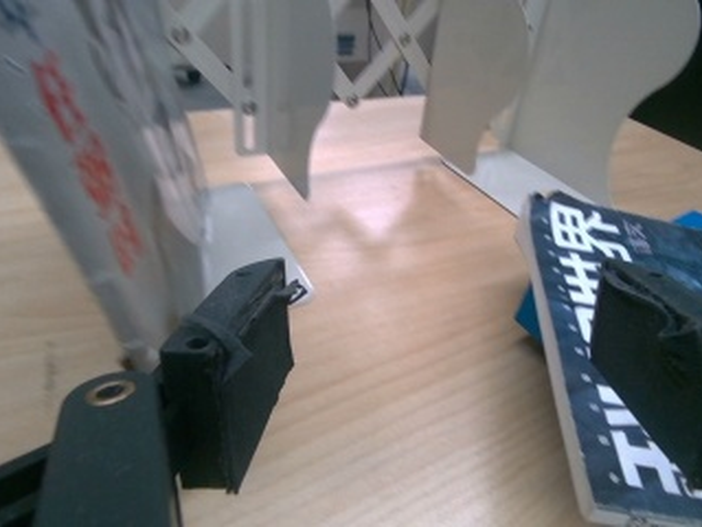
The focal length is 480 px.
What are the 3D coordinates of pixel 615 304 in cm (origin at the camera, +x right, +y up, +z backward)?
(5.0, -0.8, -8.6)

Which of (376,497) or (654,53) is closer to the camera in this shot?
(376,497)

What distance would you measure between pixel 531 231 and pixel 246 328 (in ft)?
0.675

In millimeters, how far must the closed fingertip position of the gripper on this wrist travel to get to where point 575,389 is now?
90

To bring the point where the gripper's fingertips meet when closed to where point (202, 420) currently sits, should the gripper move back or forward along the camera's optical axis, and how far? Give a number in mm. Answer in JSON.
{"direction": "back", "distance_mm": 42}

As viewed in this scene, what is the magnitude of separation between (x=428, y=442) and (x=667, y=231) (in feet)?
0.619

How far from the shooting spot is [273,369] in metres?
0.089

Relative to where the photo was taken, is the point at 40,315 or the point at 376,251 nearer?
the point at 40,315

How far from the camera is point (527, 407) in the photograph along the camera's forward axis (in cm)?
22.5

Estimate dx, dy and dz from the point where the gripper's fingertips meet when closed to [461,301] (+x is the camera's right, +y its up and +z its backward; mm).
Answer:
(48, -16, -170)

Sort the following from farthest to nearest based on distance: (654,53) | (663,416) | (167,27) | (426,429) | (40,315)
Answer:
(654,53) → (167,27) → (40,315) → (426,429) → (663,416)

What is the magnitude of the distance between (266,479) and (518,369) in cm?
13.6

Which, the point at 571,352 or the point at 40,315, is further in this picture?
the point at 40,315

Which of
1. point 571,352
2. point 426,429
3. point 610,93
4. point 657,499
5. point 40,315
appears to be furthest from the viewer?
point 610,93

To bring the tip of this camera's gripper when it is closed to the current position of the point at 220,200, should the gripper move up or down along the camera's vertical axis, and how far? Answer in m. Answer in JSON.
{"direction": "up", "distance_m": 0.051}

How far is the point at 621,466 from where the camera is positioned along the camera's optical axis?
141 mm

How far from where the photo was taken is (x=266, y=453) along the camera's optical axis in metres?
0.199

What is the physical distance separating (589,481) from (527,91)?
1.244 feet

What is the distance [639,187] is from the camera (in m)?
0.433

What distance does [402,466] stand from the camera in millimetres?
198

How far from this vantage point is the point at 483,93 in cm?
33.4

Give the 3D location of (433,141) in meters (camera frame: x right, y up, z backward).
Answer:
(0.071, 0.104, -0.403)

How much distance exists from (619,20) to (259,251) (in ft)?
1.026

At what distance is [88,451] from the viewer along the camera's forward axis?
56 mm

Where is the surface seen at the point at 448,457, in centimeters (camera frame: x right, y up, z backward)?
(4.2, -8.4, -20.2)

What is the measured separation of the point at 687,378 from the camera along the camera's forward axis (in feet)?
0.223

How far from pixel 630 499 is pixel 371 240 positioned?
0.219 m
